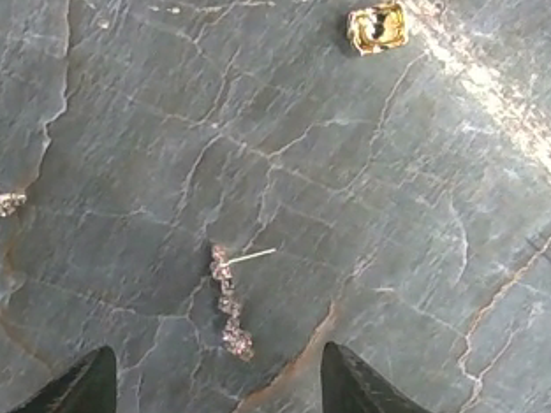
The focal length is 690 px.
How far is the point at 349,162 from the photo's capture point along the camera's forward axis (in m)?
0.156

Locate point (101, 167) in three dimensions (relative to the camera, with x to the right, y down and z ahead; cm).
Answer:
(-3.8, -0.8, 15.0)

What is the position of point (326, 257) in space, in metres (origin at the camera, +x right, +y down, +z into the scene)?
(0.011, 0.012, 0.159)

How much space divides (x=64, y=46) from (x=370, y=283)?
8.5 centimetres

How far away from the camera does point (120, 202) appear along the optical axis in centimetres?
15.2

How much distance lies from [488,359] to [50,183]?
11.1 cm

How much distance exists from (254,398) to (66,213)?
0.203 ft

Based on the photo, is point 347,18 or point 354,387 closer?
point 354,387

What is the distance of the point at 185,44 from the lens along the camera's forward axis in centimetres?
14.8

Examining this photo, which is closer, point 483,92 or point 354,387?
point 354,387

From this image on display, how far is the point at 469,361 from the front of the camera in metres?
0.167

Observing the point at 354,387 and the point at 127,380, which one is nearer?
the point at 354,387

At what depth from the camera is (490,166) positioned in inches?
6.29

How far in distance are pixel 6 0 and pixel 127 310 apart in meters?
0.071

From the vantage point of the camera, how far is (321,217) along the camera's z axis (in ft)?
0.516

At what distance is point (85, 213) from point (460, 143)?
0.084m

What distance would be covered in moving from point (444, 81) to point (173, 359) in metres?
0.087

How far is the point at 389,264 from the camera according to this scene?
0.161 metres

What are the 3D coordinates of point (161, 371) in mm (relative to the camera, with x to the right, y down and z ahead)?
(-27, 39, 159)

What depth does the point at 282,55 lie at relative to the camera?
0.494ft

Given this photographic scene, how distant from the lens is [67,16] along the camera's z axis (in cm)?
14.4
